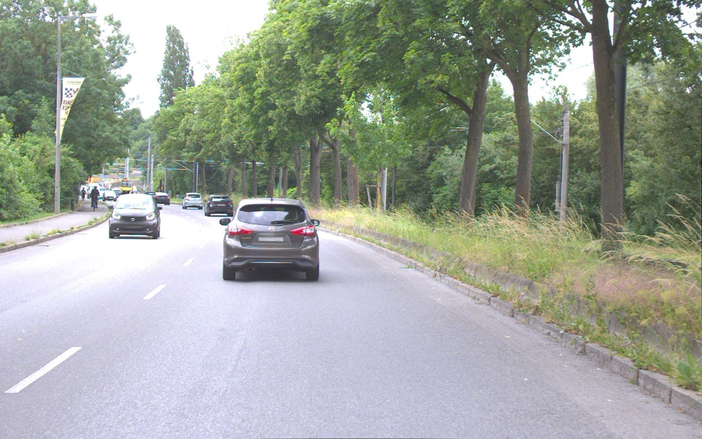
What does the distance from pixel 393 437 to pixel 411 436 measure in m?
0.16

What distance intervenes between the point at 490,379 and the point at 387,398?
157cm

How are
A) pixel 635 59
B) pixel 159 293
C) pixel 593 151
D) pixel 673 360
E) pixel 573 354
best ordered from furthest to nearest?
pixel 593 151, pixel 635 59, pixel 159 293, pixel 573 354, pixel 673 360

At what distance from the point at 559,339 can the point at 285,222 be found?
29.4 ft

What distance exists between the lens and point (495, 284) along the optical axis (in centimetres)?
1956

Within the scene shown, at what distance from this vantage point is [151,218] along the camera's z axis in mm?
43821

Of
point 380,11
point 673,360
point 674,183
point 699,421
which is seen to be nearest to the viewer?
point 699,421

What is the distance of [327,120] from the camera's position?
2604 inches

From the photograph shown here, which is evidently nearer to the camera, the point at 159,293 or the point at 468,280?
the point at 159,293

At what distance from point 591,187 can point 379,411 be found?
59.6 meters

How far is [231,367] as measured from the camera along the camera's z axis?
37.4ft

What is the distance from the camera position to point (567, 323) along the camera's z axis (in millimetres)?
13940

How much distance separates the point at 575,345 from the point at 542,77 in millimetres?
21279

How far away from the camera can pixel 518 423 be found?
880cm

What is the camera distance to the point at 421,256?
29.5 m

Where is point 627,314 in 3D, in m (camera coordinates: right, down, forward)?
(2.76, 0.98, 12.41)

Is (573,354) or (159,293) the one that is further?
(159,293)

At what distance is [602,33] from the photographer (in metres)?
22.6

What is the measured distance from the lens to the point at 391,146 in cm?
5690

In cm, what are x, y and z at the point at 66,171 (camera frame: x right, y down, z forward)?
(-1710, -264, 7594)

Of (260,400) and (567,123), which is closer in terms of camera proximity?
(260,400)

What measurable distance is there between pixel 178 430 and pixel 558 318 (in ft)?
23.8

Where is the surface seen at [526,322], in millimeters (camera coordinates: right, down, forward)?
(2253, 1355, 15899)
